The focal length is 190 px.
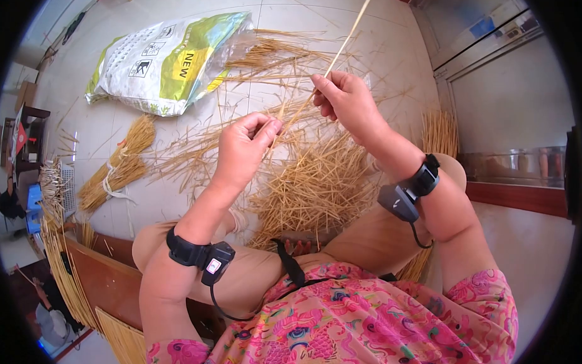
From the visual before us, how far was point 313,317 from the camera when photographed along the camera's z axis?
0.213 meters

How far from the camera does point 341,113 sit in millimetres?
227

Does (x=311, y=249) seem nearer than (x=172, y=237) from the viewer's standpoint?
No

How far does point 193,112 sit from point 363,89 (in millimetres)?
683

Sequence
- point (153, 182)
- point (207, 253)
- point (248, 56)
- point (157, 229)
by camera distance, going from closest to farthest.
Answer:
1. point (207, 253)
2. point (157, 229)
3. point (248, 56)
4. point (153, 182)

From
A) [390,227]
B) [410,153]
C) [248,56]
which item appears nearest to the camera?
[410,153]

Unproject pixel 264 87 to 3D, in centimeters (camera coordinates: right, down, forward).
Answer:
(-10.3, -36.7, 68.4)

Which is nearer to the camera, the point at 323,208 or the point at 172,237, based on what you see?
the point at 172,237

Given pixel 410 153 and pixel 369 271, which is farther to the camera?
pixel 369 271

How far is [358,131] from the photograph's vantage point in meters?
0.227

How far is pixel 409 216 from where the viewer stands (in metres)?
0.240

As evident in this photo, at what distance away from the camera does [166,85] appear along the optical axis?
574 millimetres

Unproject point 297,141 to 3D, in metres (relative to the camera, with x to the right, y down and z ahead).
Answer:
(0.024, -0.144, 0.688)

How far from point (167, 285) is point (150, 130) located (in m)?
0.676

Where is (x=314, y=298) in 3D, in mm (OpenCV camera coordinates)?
(36, 179, 258)

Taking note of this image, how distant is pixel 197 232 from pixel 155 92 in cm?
67.6

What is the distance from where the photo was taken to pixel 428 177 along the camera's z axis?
0.688 ft

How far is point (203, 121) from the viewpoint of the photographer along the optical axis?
68.5 cm

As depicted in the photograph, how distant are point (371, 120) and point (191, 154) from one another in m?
0.675

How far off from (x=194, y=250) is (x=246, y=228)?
1.555 feet

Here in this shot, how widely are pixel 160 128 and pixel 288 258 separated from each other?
72.3 centimetres

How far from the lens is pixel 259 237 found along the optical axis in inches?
25.50

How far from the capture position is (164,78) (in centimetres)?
56.3
